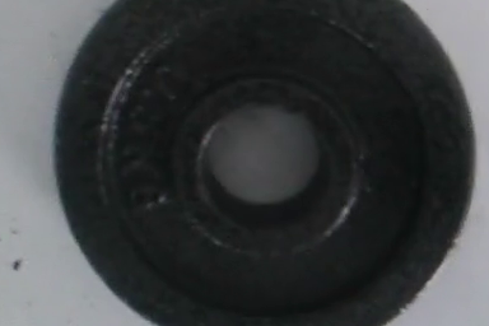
How far to go forward till I'm level with the black plate at (391, 99)?
It's 0.025 m.
The gripper needs to line up with the black plate at (391, 99); what side-to-side move does that take?
About 0.029 m to the right, I think.
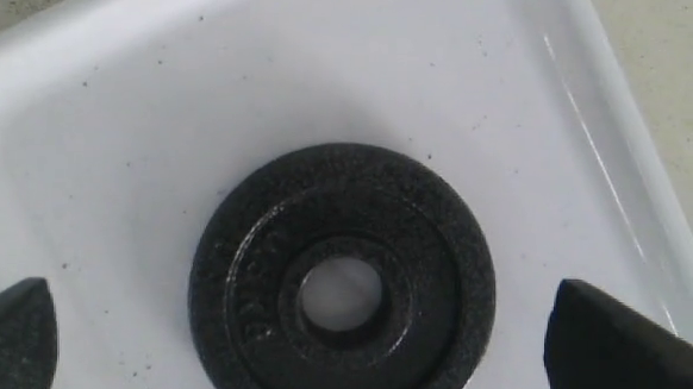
How far to go forward till I'm level with the black plate at (343, 294)?
It's 0.058 m.
The gripper needs to line up with the tray at (287, 45); what side-to-side move does that take?
About 0.006 m to the left, I think.
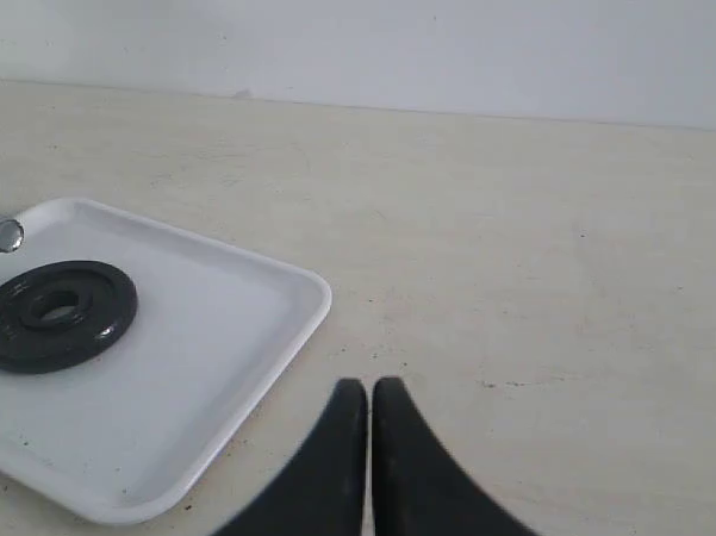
How far to go forward till I'm level with the black plate at (60, 313)?
It's 0.239 m.
The gripper needs to line up with the black plate at (60, 313); what side-to-side move does that take?
About 0.197 m to the left, I think.
